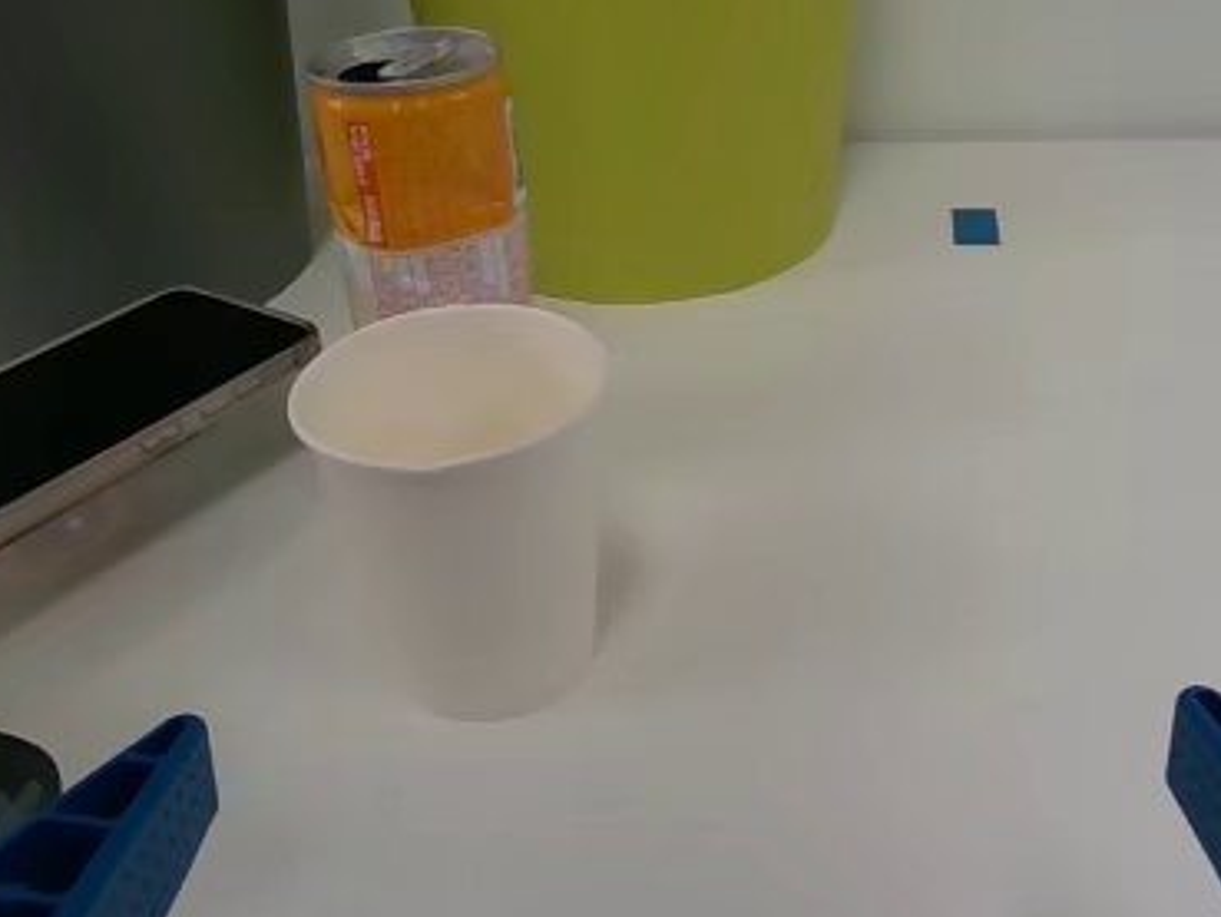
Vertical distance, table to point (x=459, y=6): 114 mm
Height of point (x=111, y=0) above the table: 131 mm
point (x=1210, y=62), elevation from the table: 36 mm
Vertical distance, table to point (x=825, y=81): 72 mm
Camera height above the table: 229 mm
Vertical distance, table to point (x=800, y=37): 95 mm
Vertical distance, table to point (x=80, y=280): 34 mm
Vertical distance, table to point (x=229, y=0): 119 mm
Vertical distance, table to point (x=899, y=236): 0 mm
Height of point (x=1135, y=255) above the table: 0 mm
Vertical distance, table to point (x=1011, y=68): 35 mm
